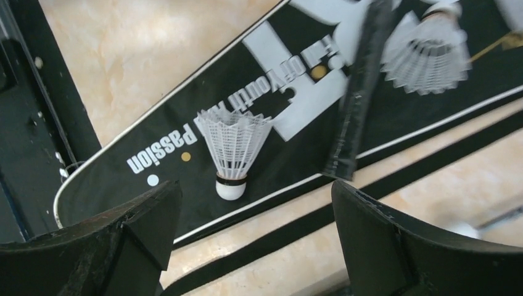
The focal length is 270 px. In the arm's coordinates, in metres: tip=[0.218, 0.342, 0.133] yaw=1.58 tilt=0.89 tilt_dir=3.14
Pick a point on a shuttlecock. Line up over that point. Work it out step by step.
Shuttlecock: at (231, 148)
Spot straight below the gripper: (254, 174)
Gap right in the picture: about -0.018 m
Gap up in the picture: about 0.023 m
Picture right, in the arm's axes = (cos(yaw), sin(yaw)) = (cos(1.58), sin(1.58)) = (-0.009, 1.000)
Picture up, in the arm's axes = (-sin(yaw), cos(yaw)) = (-1.000, -0.009)
Move = gap right * picture right + gap up * picture up = -0.018 * (-0.009, 1.000) + 0.023 * (-1.000, -0.009) = (-0.023, -0.018) m
Goal = tip + move = (0.218, 0.342) + (-0.023, -0.018) = (0.195, 0.324) m
Distance to move = sqrt((-0.023)^2 + (-0.018)^2) = 0.029 m
Lined up to begin with (within 0.02 m)? 0.029 >= 0.02, so no
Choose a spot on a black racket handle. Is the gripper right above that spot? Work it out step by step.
Black racket handle: at (361, 92)
Spot straight below the gripper: (254, 174)
Gap right in the picture: about 0.094 m
Gap up in the picture: about 0.073 m
Picture right, in the arm's axes = (cos(yaw), sin(yaw)) = (cos(1.58), sin(1.58)) = (-0.009, 1.000)
Picture up, in the arm's axes = (-sin(yaw), cos(yaw)) = (-1.000, -0.009)
Move = gap right * picture right + gap up * picture up = 0.094 * (-0.009, 1.000) + 0.073 * (-1.000, -0.009) = (-0.074, 0.093) m
Goal = tip + move = (0.218, 0.342) + (-0.074, 0.093) = (0.144, 0.435) m
Distance to move = sqrt((-0.074)^2 + 0.093^2) = 0.119 m
Lined up (within 0.02 m)? 0.119 >= 0.02, so no
